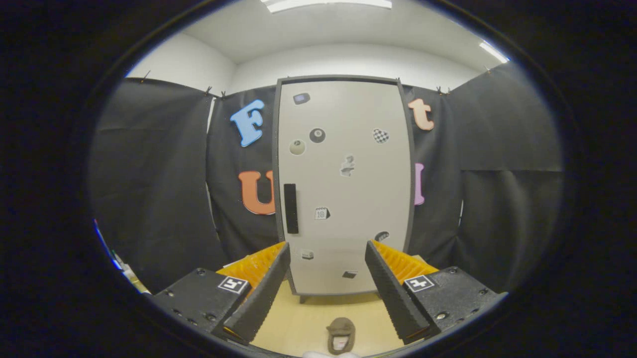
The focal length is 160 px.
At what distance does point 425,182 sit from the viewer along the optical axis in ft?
2.930

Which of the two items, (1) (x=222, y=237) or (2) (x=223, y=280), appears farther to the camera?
(1) (x=222, y=237)

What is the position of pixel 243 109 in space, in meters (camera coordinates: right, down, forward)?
(-0.544, -0.561, 0.884)

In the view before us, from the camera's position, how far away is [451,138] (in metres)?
0.814

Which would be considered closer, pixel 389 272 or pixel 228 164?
pixel 389 272

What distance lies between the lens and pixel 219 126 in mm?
880

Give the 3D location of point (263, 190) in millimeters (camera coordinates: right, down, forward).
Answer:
(-339, 59, 861)

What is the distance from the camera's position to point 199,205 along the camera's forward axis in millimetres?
788

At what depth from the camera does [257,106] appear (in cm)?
87.7

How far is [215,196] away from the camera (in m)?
0.882

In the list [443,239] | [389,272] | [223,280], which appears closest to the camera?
[223,280]

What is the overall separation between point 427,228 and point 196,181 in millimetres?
1572

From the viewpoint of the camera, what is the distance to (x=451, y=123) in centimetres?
79.5

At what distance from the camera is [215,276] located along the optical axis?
6.2cm

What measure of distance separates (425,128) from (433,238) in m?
0.876

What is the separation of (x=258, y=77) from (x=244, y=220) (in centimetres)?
122.0

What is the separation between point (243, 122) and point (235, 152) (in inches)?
9.17

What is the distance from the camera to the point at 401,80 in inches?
33.36

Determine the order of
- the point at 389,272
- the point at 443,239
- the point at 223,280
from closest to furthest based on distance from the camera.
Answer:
1. the point at 223,280
2. the point at 389,272
3. the point at 443,239

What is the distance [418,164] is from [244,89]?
54.86 inches

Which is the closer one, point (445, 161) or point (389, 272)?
point (389, 272)

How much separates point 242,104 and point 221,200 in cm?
76.2

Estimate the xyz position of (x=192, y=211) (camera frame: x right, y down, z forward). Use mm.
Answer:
(-808, 214, 726)
